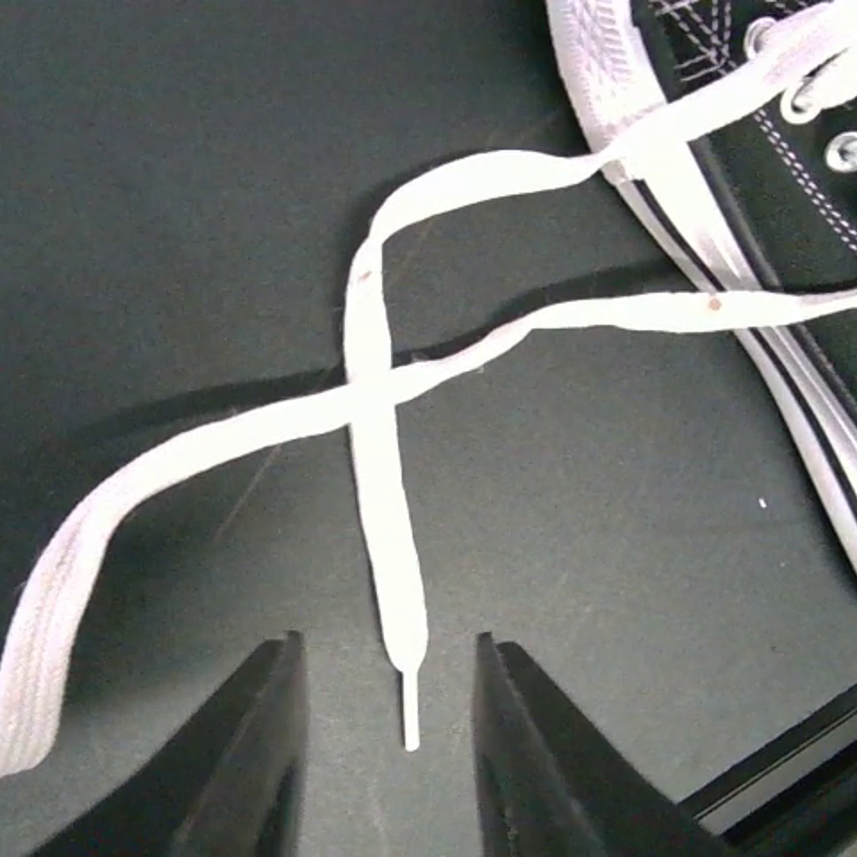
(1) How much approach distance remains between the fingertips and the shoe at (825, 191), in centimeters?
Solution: The shoe at (825, 191) is 9.6cm ahead.
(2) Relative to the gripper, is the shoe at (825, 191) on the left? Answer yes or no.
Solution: No.
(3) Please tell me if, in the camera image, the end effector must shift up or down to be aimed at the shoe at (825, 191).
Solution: Shift up.
